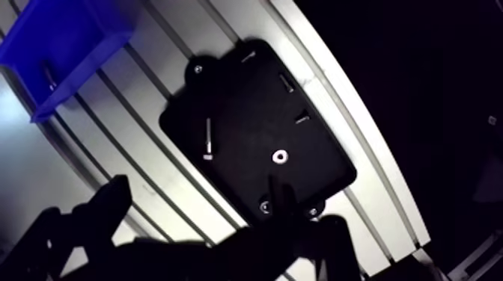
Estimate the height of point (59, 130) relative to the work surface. around 0.0 cm
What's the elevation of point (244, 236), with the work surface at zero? around 22.9 cm
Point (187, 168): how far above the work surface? around 0.0 cm
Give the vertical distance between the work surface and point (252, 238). around 23.0 cm
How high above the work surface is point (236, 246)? around 23.5 cm
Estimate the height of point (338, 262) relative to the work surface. around 23.9 cm
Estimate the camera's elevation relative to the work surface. around 30.9 cm
